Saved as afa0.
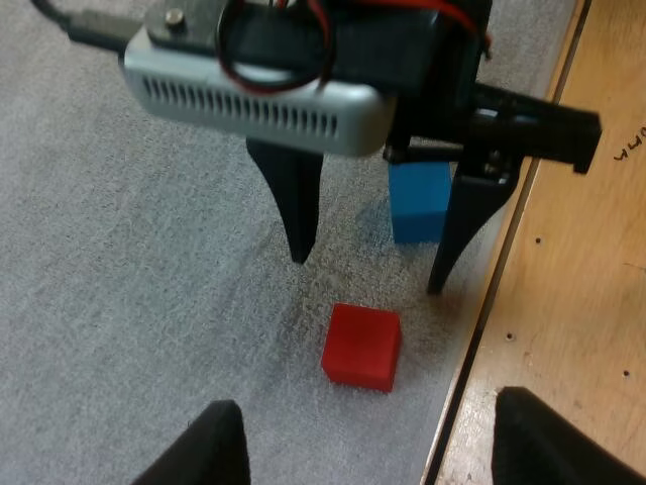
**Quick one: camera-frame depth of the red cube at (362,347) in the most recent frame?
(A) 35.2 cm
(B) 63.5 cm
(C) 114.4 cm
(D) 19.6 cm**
A

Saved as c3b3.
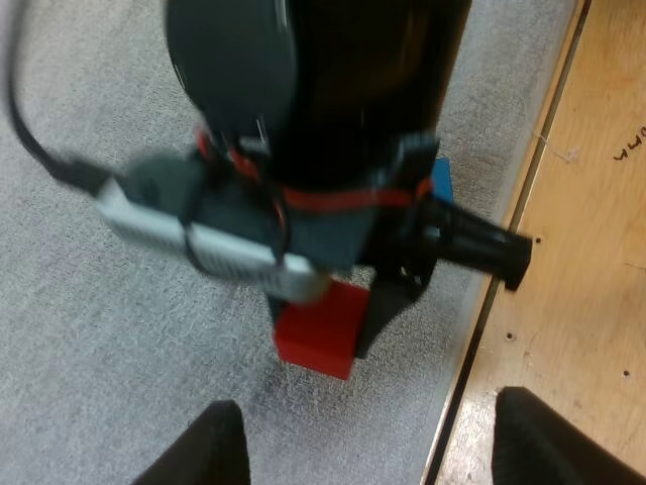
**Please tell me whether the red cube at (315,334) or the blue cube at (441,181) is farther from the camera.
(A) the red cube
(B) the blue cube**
B

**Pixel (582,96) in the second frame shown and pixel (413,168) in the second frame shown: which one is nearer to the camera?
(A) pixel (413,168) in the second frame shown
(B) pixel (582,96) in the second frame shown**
A

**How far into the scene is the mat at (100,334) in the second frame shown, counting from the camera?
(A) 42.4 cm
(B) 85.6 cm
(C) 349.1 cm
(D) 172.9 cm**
A

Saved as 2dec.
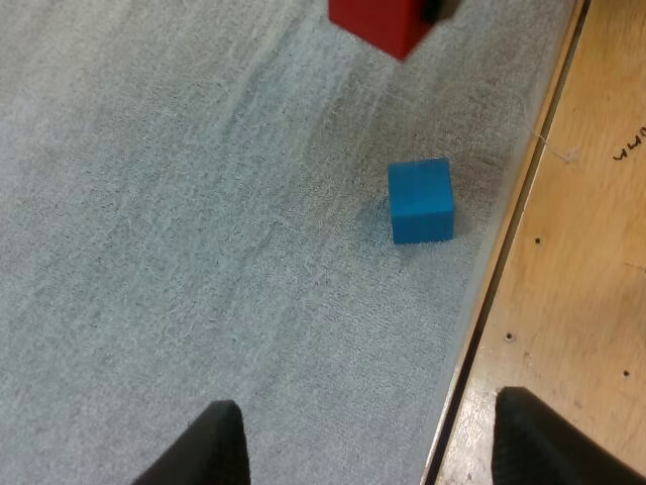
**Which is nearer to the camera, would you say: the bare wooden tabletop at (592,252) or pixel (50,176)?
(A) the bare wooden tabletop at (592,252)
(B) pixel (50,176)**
A

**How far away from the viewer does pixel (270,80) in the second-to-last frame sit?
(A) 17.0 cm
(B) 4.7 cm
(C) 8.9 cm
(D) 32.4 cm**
A

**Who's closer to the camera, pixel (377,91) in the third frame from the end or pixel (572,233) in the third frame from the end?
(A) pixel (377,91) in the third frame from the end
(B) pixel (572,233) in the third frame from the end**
A

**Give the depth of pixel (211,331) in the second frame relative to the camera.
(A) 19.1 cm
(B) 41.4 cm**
B

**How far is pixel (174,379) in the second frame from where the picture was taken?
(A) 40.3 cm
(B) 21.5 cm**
A

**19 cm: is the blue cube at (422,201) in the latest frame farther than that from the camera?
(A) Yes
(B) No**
A

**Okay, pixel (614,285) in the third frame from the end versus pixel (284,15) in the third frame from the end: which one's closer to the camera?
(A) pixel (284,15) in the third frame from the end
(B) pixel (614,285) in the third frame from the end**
A

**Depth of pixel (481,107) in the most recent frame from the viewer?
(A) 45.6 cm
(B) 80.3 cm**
A

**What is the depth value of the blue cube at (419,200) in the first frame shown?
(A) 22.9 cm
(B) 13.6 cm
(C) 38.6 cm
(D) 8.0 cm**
C

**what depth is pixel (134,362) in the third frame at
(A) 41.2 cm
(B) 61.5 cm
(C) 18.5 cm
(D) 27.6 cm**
A

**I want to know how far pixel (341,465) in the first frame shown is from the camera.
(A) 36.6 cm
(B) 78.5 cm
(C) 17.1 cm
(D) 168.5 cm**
A

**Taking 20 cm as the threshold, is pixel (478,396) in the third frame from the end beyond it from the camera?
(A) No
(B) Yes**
B

